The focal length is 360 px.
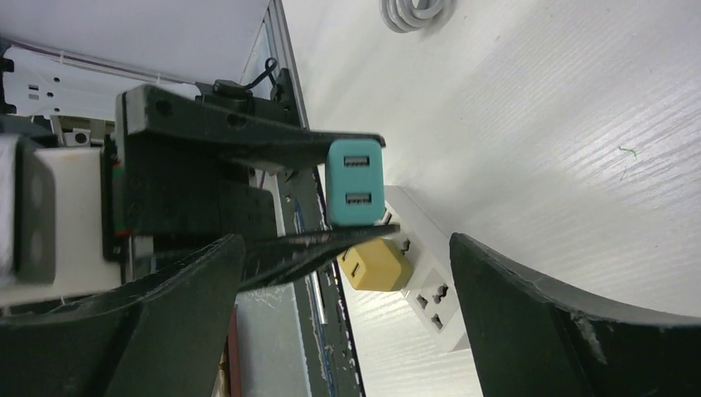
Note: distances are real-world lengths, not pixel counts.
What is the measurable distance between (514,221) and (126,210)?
0.224 meters

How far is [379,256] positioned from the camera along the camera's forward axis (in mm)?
270

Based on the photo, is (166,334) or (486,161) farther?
(486,161)

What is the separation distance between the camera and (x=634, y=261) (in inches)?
7.19

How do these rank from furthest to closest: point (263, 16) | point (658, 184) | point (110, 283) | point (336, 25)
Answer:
point (263, 16) → point (336, 25) → point (658, 184) → point (110, 283)

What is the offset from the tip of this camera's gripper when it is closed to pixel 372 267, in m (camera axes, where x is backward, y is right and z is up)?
(-0.107, 0.019, -0.032)

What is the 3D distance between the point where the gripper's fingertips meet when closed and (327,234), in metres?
0.025

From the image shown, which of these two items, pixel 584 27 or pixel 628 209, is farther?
pixel 584 27

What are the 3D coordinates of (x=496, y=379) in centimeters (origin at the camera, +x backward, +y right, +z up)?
(-10.2, 4.3, -5.2)

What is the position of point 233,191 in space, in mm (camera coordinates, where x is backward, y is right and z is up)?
(-192, -62, 4)

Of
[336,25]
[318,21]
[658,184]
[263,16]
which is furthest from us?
[263,16]

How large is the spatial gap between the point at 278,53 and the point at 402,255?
0.519m

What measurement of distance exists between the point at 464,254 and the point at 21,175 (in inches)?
5.92

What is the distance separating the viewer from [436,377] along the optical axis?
0.290 metres

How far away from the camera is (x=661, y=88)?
0.178 m

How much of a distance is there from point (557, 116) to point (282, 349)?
490 mm

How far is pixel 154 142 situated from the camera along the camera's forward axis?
0.154 m

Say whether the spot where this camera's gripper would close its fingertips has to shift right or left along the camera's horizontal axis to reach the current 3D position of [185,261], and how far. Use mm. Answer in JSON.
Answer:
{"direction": "left", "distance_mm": 48}

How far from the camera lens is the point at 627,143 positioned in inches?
7.43

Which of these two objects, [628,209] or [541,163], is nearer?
[628,209]

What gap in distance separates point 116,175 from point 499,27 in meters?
0.263

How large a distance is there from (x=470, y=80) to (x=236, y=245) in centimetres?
22.9

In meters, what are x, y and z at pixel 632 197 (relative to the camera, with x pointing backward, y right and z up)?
(-0.185, 0.149, 0.001)

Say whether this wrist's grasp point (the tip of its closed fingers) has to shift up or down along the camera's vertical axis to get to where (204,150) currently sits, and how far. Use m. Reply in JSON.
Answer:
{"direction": "up", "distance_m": 0.040}

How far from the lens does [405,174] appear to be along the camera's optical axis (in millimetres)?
339

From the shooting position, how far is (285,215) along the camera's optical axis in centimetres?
56.6

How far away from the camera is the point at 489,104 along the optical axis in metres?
0.264
